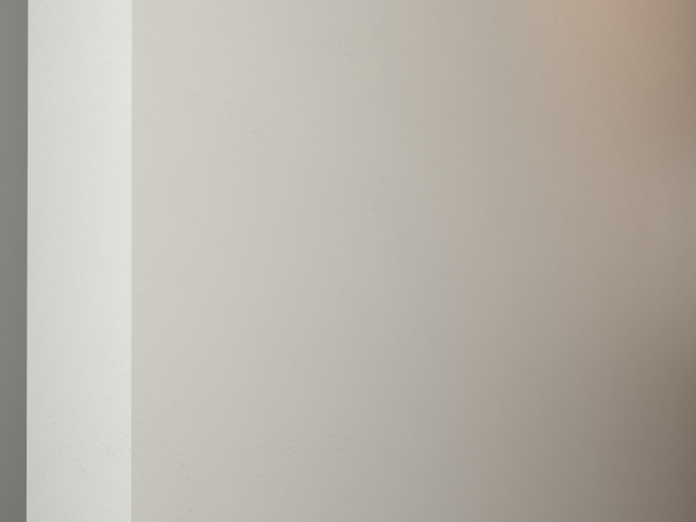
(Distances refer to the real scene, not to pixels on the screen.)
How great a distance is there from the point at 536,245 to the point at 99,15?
3.09 ft

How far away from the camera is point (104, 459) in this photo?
79 centimetres

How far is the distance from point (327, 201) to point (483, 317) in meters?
0.44

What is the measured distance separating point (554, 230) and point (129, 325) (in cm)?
103

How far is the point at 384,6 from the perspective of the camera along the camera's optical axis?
1172 millimetres

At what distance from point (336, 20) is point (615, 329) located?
1.11 meters

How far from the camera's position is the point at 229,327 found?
0.89 meters

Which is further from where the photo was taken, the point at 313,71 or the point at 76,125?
the point at 313,71

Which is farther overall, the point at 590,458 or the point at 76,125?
the point at 590,458

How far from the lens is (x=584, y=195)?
180cm

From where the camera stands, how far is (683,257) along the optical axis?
2446mm

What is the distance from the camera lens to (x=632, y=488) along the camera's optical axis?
6.59ft

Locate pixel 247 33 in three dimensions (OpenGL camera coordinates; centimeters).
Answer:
(-10, 22, -94)

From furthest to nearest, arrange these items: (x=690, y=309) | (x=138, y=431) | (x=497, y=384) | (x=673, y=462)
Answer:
(x=690, y=309)
(x=673, y=462)
(x=497, y=384)
(x=138, y=431)

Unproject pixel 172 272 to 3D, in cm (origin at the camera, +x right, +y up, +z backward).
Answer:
(-16, -1, -83)

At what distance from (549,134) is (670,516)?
113 cm

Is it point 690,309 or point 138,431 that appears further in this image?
point 690,309

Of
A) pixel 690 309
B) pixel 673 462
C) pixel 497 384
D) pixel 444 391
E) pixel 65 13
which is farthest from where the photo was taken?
pixel 690 309

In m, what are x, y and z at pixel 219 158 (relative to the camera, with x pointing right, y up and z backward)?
(-0.12, 0.10, -0.89)

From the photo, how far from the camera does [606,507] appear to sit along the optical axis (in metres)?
1.85

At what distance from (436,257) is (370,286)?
18cm

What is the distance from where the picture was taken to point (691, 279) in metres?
2.51

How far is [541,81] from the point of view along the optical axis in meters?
1.62
